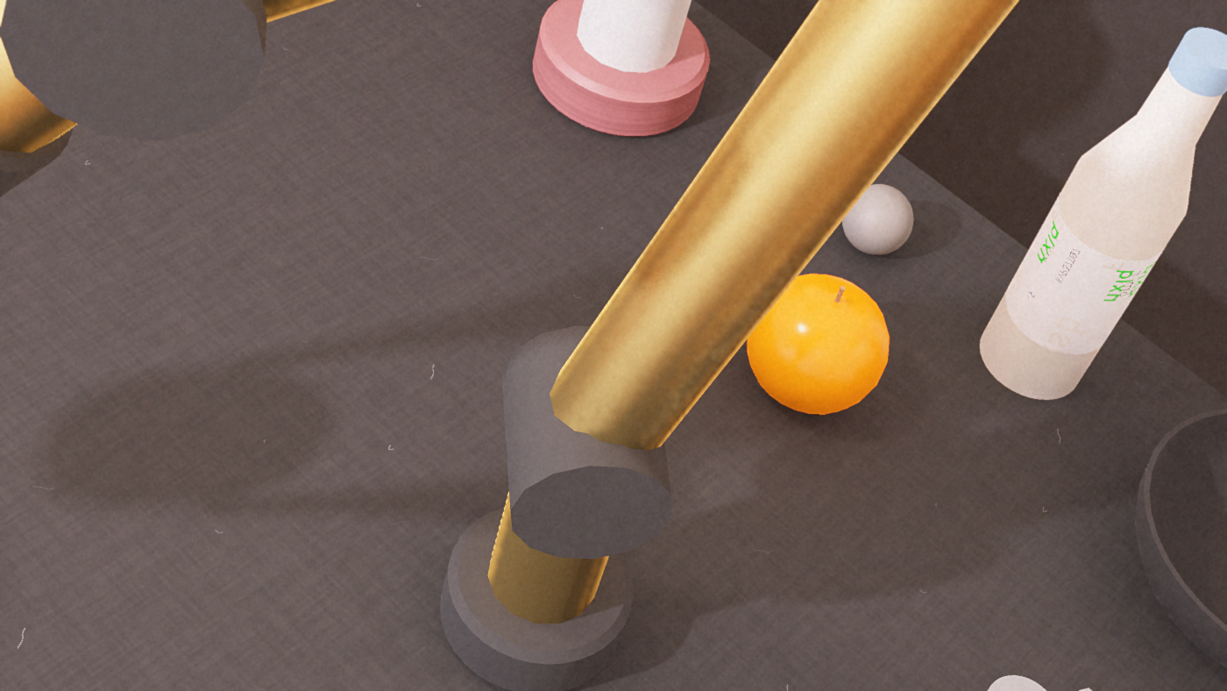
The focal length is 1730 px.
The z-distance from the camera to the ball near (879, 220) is 99.0 centimetres.
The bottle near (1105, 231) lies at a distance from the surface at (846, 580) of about 22.0 centimetres.
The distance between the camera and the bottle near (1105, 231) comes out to 87.6 centimetres.
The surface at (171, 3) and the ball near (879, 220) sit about 61.6 centimetres from each other.
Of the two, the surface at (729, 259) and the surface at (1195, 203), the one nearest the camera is the surface at (729, 259).
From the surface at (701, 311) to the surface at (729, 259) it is 2.6 centimetres.
